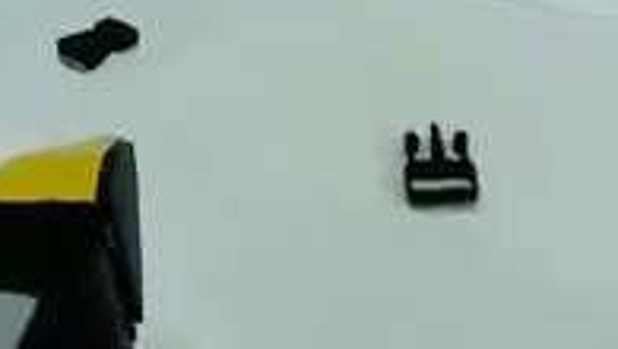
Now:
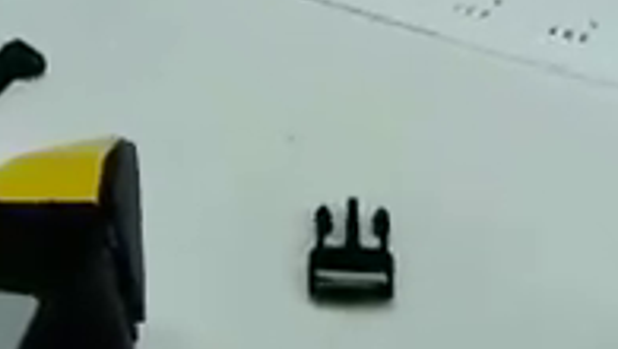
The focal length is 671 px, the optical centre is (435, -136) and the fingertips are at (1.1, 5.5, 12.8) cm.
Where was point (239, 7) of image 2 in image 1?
out of view
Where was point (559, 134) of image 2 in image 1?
[599, 68]
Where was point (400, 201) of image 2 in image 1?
[471, 125]
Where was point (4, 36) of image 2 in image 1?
[93, 17]
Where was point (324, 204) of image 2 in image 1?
[409, 129]
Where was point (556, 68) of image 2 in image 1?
[591, 14]
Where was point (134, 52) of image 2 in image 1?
[209, 28]
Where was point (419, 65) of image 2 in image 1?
[471, 18]
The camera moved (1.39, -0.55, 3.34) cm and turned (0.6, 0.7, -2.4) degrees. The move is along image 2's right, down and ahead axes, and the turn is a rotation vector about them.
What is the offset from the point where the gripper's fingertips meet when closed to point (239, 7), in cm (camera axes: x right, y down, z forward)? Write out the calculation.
Same point in image 1: out of view, so can't triangulate
Depth ≈ 25.9 cm
Right of the camera ≈ -8.0 cm
Down from the camera ≈ 5.8 cm
From the fingertips = (right, down, depth) - fingertips = (-8.0, 5.8, 25.9) - (1.1, 5.5, 12.8) = (-9.1, 0.3, 13.1) cm
Between the fingers? no
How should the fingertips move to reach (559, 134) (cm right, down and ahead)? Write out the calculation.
Same point in image 1: (599, 68)
Lens distortion: too large to triangulate
Depth ≈ 19.1 cm
Right of the camera ≈ 3.8 cm
Down from the camera ≈ 8.3 cm
From the fingertips = (right, down, depth) - fingertips = (3.8, 8.3, 19.1) - (1.1, 5.5, 12.8) = (2.7, 2.8, 6.3) cm
Between the fingers? no
